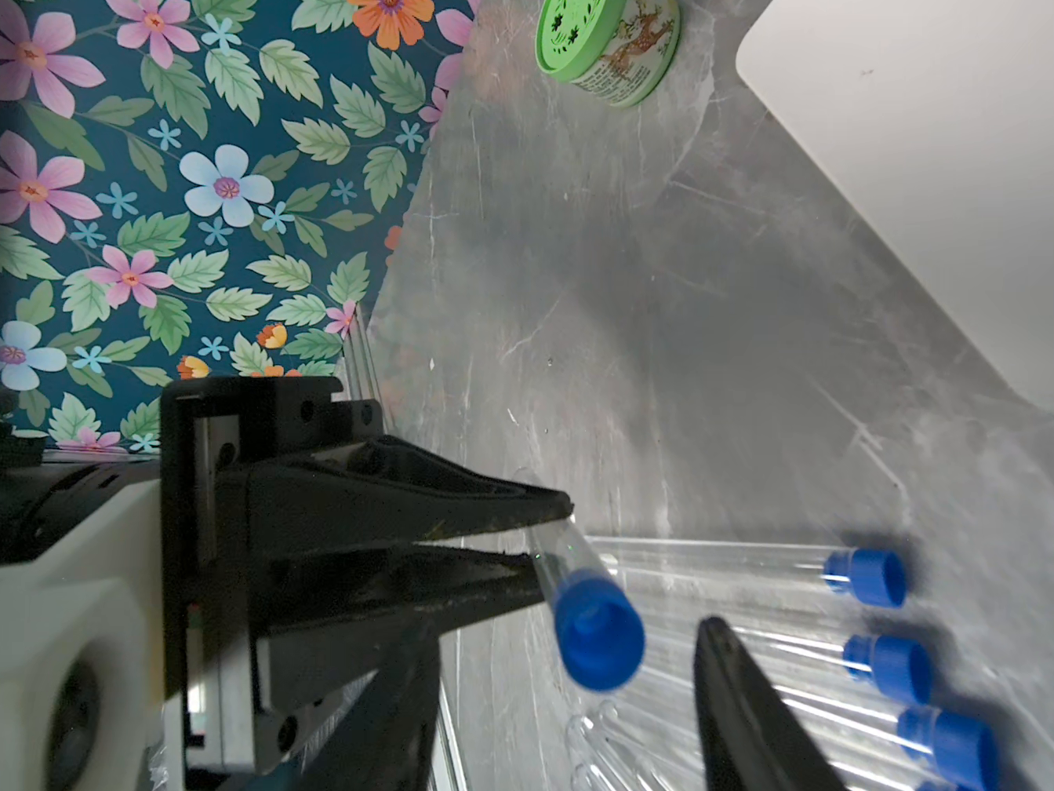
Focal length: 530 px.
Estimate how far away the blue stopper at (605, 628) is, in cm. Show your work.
Physical size: about 1.5 cm
Opposite edges: (556, 640), (640, 620)
Size in the image = sqrt((640 - 556)^2 + (640 - 620)^2) = 86 px
Depth = focal length * physical size / size in the image = 530 * 1.5 / 86 = 9.2 cm
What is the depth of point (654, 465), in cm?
24.9
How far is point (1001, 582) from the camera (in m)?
0.145
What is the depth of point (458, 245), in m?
0.475
